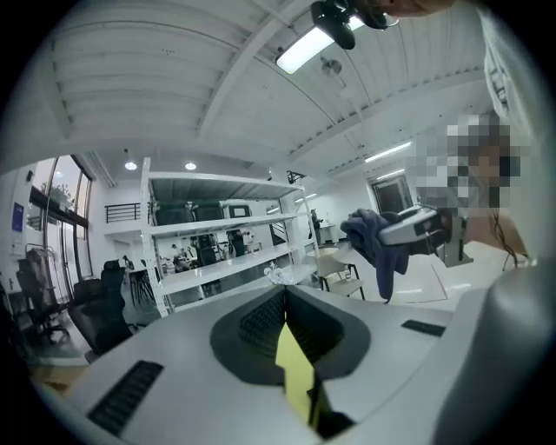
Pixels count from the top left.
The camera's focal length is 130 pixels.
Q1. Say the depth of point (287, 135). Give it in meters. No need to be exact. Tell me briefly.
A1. The distance from the camera to point (287, 135) is 2.16 meters.

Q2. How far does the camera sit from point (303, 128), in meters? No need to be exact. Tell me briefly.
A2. The depth of point (303, 128) is 2.02 meters.

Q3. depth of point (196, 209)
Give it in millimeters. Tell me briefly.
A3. Point (196, 209) is at a depth of 1070 millimeters.

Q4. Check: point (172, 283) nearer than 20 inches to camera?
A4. no

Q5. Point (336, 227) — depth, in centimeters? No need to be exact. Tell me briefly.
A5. The camera sees point (336, 227) at a depth of 515 centimeters.

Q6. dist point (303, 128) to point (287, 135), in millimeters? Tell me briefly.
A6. The direct distance between point (303, 128) and point (287, 135) works out to 313 millimeters.

